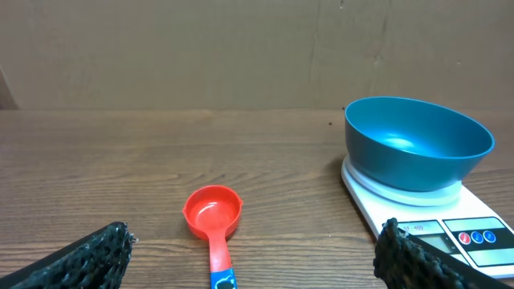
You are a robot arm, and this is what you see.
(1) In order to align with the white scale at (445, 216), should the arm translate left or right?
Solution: right
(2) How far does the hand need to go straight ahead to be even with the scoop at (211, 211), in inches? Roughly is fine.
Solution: 7 in
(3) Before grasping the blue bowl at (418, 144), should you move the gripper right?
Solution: yes
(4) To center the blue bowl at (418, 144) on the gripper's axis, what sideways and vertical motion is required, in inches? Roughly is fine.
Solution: right 9 in, down 4 in
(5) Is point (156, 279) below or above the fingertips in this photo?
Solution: below
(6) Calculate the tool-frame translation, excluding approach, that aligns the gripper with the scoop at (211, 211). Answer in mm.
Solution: left 55 mm, down 136 mm
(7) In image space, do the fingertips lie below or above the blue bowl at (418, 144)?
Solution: below
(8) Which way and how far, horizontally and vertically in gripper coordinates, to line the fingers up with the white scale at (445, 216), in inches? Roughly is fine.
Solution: right 9 in, down 5 in
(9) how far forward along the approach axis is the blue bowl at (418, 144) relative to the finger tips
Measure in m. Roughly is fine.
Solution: 0.28 m
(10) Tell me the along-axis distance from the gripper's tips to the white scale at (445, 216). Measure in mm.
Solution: 161 mm
